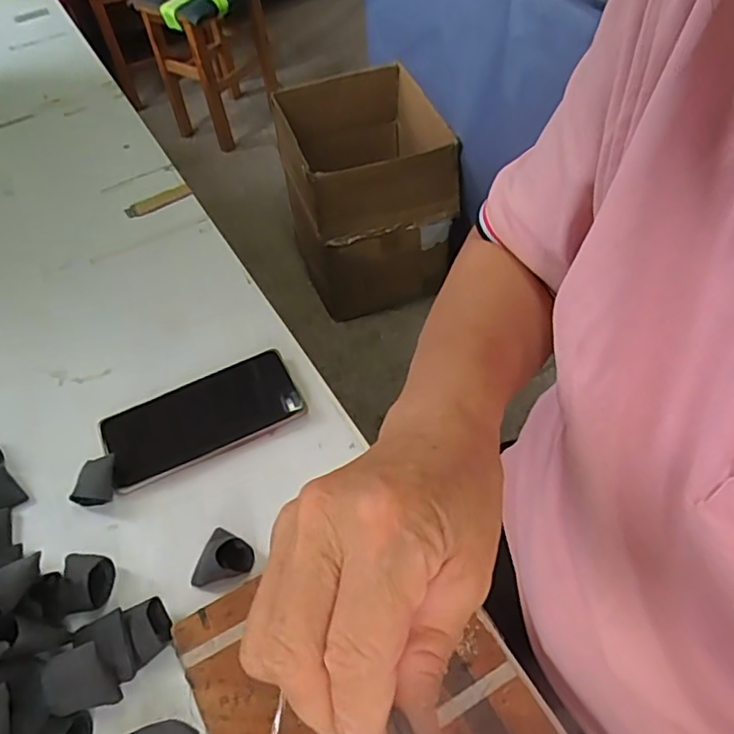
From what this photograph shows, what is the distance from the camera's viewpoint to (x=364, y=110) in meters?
1.459

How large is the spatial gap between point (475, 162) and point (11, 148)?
2.982 feet

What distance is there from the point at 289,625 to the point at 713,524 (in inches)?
7.34

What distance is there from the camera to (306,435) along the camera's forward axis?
498 mm

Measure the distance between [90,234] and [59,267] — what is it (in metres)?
0.059

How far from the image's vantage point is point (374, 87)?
144.4 centimetres

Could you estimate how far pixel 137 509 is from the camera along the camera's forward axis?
46.2cm

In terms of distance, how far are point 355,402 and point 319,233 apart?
41.3 cm

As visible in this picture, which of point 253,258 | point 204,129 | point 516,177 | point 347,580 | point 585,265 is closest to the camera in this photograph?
point 347,580

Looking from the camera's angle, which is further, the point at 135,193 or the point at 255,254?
the point at 255,254

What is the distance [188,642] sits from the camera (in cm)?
39.2

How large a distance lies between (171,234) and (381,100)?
3.278 feet

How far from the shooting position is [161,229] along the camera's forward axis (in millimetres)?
666

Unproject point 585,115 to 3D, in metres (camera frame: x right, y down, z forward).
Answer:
(0.098, -0.112, 0.268)

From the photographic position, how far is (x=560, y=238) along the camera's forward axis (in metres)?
0.297

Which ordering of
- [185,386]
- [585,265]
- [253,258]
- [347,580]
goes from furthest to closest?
[253,258], [185,386], [585,265], [347,580]

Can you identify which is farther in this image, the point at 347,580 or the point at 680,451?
the point at 680,451

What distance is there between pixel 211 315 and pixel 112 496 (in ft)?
0.607

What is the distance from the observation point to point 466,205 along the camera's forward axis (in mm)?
1389

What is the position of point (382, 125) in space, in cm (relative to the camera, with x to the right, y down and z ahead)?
(4.0, -61.6, 153.2)

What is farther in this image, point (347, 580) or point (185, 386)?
point (185, 386)

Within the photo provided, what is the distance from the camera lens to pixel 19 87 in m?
0.837

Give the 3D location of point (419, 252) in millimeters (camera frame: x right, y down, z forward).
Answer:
(126, -275, 1443)
